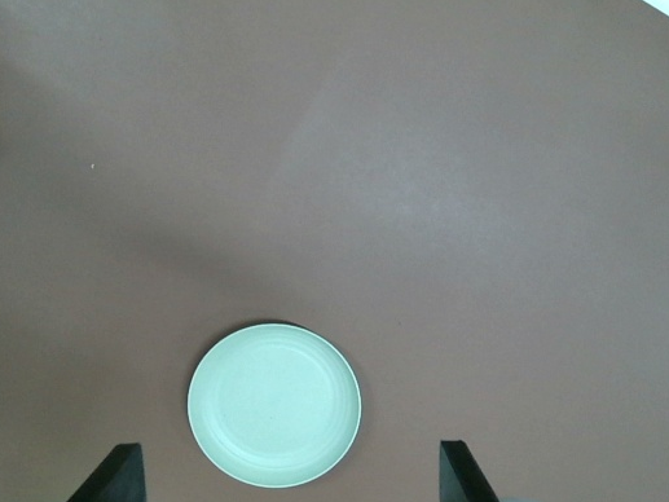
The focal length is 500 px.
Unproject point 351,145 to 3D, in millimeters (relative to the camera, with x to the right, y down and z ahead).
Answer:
(21, -130, 627)

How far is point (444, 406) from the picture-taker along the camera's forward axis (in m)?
0.668

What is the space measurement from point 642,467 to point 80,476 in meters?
0.777

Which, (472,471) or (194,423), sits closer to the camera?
(472,471)

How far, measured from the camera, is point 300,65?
61.5 cm

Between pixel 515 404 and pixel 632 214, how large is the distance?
0.948 feet

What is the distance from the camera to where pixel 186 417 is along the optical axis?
0.663 meters

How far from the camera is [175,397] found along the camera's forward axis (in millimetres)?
660

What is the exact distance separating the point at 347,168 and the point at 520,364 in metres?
0.345

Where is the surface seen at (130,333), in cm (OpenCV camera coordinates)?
(-26.9, 10.8, 64.8)

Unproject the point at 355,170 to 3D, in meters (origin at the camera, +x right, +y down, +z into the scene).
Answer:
(0.026, -0.101, 0.630)

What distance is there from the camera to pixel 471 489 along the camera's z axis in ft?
0.385

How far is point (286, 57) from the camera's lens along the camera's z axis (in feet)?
2.012

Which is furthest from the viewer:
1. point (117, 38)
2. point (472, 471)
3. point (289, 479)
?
point (289, 479)

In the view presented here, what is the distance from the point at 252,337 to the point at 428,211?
276mm

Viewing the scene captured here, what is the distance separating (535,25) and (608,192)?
226 mm

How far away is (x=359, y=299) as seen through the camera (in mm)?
649

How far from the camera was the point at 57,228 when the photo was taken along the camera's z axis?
2.071 feet

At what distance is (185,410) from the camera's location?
0.662 meters

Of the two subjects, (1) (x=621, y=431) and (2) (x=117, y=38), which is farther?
(1) (x=621, y=431)

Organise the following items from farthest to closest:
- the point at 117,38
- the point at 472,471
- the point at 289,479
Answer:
the point at 289,479 → the point at 117,38 → the point at 472,471

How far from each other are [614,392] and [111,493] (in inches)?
27.95
